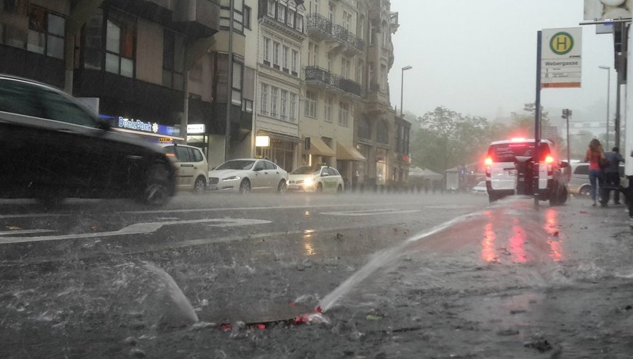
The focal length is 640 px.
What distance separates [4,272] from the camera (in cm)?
416

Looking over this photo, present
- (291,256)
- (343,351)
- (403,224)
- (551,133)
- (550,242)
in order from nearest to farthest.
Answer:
(343,351), (291,256), (550,242), (403,224), (551,133)

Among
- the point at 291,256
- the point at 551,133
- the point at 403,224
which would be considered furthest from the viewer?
the point at 551,133

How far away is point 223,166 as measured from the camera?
23.4 metres

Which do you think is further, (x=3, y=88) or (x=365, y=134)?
(x=365, y=134)

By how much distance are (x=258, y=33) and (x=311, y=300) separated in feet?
112

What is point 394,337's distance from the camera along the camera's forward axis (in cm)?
268

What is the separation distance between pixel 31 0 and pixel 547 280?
19.7 meters

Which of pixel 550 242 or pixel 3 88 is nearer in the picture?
pixel 550 242

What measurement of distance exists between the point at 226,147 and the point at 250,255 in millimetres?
24298

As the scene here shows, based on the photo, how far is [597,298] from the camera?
3494mm

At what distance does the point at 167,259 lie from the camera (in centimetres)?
488

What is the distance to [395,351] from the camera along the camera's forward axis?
248 cm

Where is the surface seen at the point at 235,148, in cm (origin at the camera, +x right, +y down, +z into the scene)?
(-454, -173, 3584)

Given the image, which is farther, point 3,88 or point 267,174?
point 267,174

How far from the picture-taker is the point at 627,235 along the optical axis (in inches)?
282

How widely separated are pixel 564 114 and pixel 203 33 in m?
17.5

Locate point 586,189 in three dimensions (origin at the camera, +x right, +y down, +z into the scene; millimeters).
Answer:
(12298, 476, 29047)

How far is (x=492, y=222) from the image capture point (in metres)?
8.07

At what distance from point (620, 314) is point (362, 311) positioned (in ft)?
4.05

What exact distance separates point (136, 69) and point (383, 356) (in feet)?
78.6

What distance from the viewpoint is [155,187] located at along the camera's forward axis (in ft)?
33.6

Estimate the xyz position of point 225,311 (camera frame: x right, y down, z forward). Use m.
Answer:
(-0.46, 0.67, 3.22)
